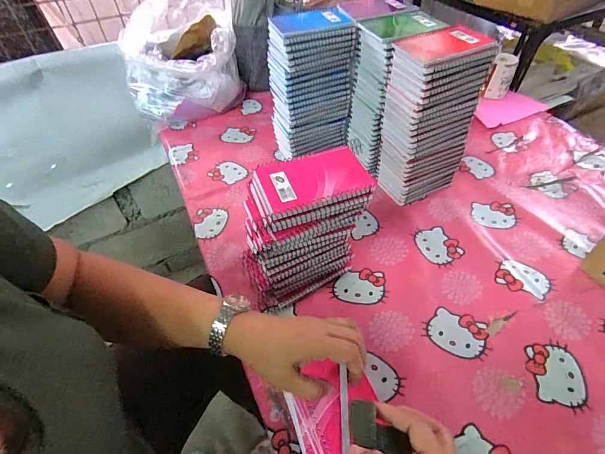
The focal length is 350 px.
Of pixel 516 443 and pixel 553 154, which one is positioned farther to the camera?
pixel 553 154

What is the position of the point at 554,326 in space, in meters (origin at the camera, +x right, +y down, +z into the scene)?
(0.373, 0.147, 0.520)

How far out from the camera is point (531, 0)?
90.6 centimetres

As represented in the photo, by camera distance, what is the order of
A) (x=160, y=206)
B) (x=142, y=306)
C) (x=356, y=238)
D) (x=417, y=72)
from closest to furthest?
(x=142, y=306), (x=417, y=72), (x=356, y=238), (x=160, y=206)

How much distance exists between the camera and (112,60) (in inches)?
35.89

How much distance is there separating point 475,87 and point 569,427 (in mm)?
490

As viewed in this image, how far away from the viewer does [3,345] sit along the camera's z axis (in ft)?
0.732

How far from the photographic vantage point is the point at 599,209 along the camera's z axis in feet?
2.192

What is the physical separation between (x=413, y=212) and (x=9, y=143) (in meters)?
1.030

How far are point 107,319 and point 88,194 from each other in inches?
33.12

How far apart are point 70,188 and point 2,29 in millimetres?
406

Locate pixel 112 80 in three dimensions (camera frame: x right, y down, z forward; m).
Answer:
(-0.503, -0.388, 0.933)

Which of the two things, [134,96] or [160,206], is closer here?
[134,96]

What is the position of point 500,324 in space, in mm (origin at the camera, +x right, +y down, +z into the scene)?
(297, 147, 528)

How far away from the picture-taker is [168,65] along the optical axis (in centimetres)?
83.6

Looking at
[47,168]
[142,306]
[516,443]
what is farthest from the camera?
[47,168]

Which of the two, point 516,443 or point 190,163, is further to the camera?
point 190,163

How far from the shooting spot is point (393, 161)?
2.132 ft

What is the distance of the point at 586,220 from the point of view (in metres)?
0.652

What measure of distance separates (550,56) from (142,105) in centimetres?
130.3

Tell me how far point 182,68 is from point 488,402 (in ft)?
2.932

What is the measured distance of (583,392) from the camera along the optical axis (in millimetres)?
461

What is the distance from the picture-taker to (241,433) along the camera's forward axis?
1.015 meters
